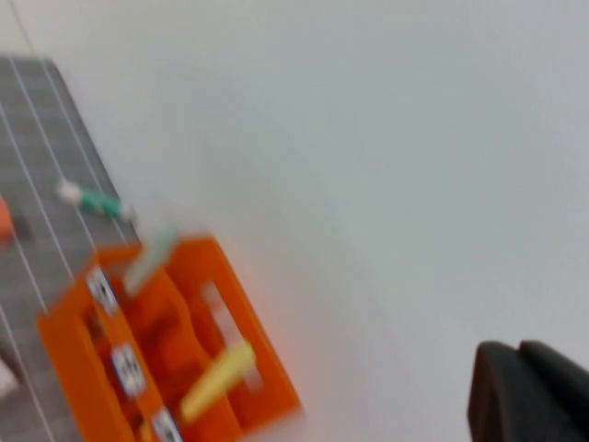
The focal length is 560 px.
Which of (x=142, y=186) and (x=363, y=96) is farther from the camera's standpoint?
(x=142, y=186)

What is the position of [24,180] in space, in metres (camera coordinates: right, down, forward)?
(-0.290, -0.057, 0.608)

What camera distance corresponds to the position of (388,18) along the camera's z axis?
17.35 inches

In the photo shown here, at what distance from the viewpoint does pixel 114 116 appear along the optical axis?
670 mm

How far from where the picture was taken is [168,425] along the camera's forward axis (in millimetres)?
425

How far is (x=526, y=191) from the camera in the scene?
15.48 inches

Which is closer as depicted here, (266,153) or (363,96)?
(363,96)

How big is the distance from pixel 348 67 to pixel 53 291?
35.5 centimetres

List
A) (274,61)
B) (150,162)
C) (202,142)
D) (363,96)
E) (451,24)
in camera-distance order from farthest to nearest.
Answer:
(150,162) → (202,142) → (274,61) → (363,96) → (451,24)

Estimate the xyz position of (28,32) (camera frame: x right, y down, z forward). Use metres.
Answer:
(-0.353, -0.270, 0.754)

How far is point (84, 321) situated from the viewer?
48.2 cm

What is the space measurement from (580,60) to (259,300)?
1.143ft

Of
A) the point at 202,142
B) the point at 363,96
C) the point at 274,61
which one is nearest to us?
the point at 363,96

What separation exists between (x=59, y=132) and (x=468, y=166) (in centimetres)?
49.7

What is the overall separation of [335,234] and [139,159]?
0.280 m

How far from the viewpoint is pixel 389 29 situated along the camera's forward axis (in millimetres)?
441

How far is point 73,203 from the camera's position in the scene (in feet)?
2.076

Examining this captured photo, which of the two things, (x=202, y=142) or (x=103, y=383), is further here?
(x=202, y=142)

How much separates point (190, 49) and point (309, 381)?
35.7cm

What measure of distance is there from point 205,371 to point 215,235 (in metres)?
0.159

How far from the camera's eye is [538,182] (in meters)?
0.388

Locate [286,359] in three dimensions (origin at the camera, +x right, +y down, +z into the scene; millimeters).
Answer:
(-6, 125, 554)

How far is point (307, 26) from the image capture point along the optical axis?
0.489 metres
